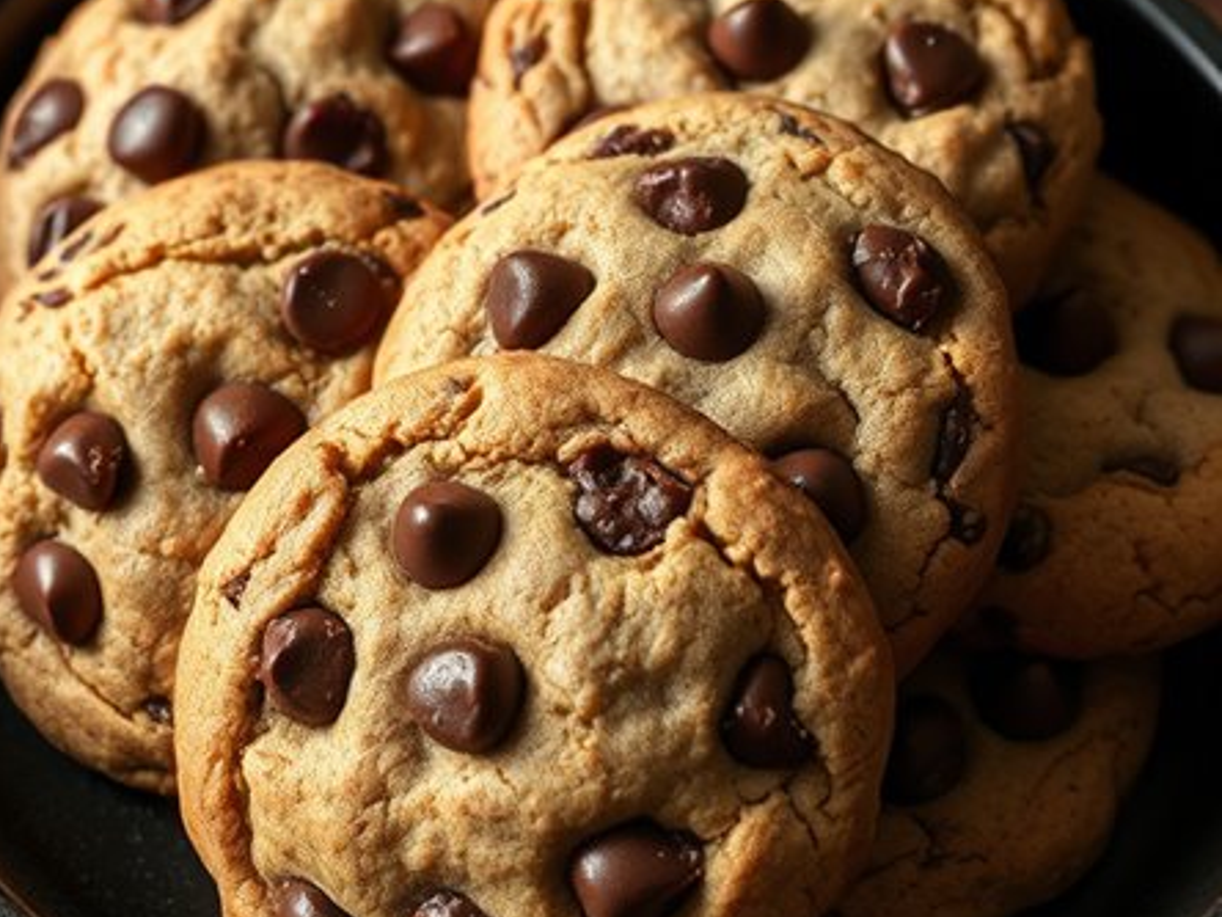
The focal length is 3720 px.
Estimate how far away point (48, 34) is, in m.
0.481
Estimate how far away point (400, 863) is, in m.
0.391
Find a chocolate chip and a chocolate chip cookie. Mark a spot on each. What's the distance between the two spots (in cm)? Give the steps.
Chocolate chip: at (634, 877), depth ≈ 38.3 cm
Chocolate chip cookie: at (527, 722), depth ≈ 38.9 cm
Gap in the image plane ≈ 1.9 cm
Depth gap = 38.9 − 38.3 = 0.6 cm
Total distance = √(gap in the image plane² + depth gap²) = √(1.9² + 0.6²) = 2.0 cm
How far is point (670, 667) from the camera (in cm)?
38.8
